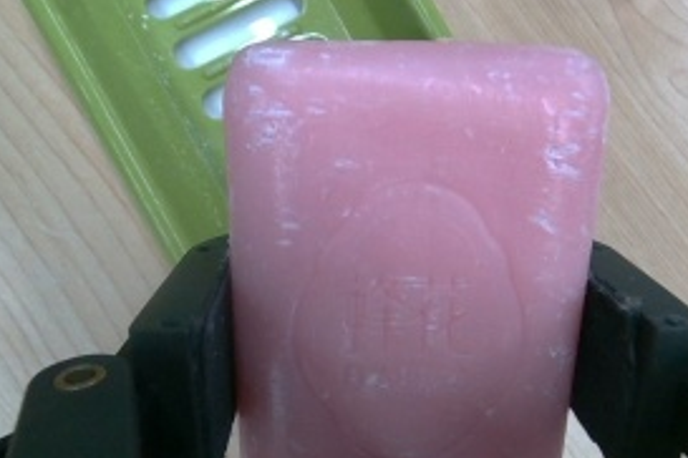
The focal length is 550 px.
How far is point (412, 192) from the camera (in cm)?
7.0
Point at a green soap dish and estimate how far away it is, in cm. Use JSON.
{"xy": [147, 18], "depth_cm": 16.3}
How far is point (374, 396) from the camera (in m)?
0.08
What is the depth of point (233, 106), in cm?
7.1
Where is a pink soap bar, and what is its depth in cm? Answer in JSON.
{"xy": [414, 149], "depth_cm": 6.9}
